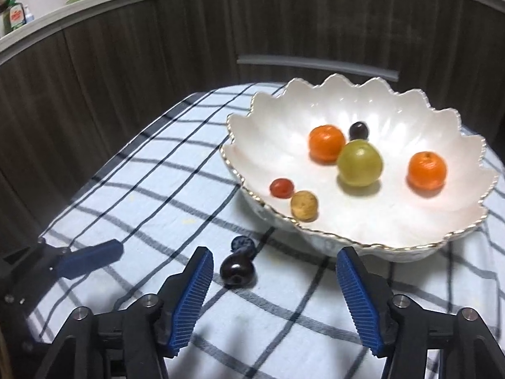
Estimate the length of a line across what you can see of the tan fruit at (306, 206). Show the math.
True size: about 2.5 cm
Opposite edges: (290, 206), (318, 206)
Apparent size = 318 - 290 = 28 px
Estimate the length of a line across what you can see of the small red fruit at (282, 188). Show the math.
True size: about 2.5 cm
Opposite edges: (269, 188), (294, 188)
Apparent size = 294 - 269 = 25 px
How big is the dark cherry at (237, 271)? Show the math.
True size: about 2.6 cm
Opposite edges: (229, 255), (244, 285)
Apparent size = sqrt((244 - 229)^2 + (285 - 255)^2) = 34 px
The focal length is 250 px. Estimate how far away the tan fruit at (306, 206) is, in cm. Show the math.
Distance from the camera = focal length * true size / apparent size = 250 * 2.5 / 28 = 22.3 cm
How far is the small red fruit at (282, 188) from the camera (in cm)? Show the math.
Distance from the camera = focal length * true size / apparent size = 250 * 2.5 / 25 = 25.0 cm
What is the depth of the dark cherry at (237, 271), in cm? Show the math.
Distance from the camera = focal length * true size / apparent size = 250 * 2.6 / 34 = 19.1 cm
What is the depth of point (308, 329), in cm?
16.3
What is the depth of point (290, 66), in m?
0.81
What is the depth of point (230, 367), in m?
0.14
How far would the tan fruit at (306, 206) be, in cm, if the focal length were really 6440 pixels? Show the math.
Distance from the camera = focal length * true size / apparent size = 6440 * 2.5 / 28 = 575.0 cm
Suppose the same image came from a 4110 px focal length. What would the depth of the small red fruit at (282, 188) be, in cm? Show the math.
Distance from the camera = focal length * true size / apparent size = 4110 * 2.5 / 25 = 411.0 cm
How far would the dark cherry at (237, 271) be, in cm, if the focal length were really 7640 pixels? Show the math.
Distance from the camera = focal length * true size / apparent size = 7640 * 2.6 / 34 = 584.2 cm
